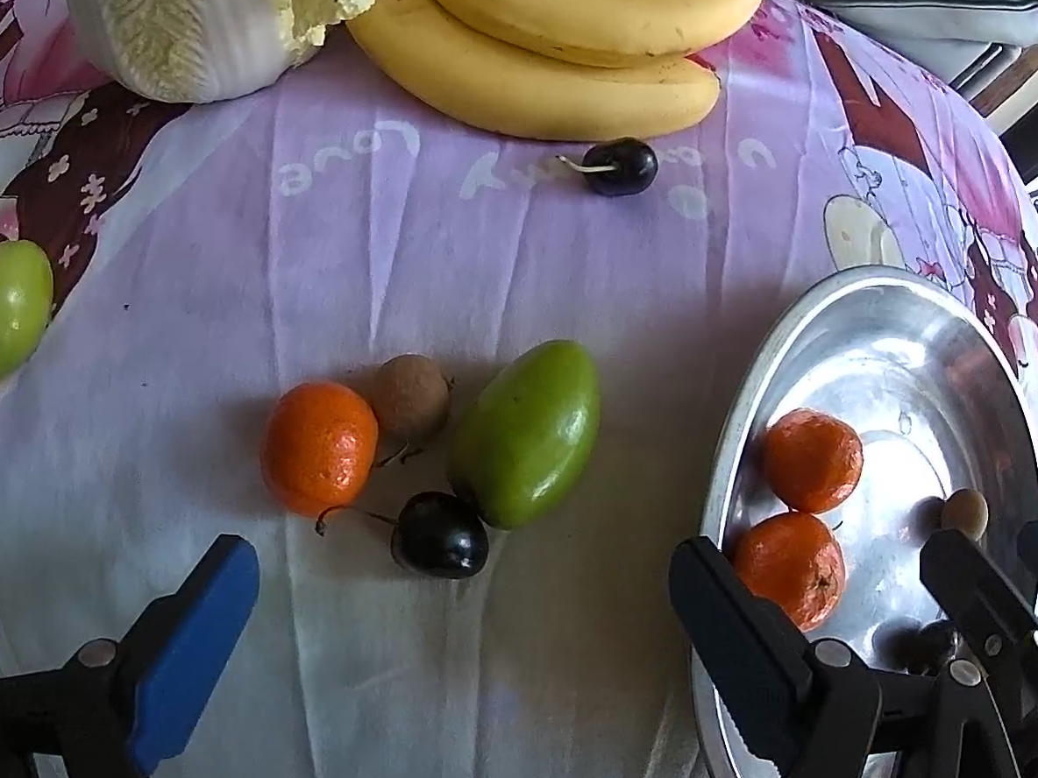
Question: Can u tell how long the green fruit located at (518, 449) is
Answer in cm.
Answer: 5.1 centimeters.

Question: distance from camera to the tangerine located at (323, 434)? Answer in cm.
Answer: The depth is 13.2 centimeters.

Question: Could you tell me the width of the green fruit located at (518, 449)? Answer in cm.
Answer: 3.5 centimeters, roughly.

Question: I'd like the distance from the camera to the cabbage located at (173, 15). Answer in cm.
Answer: I'd say 11.9 centimeters.

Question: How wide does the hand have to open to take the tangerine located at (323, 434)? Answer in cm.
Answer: Around 2.9 centimeters, I'd say.

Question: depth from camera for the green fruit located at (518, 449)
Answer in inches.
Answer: About 5.3 inches from the camera.

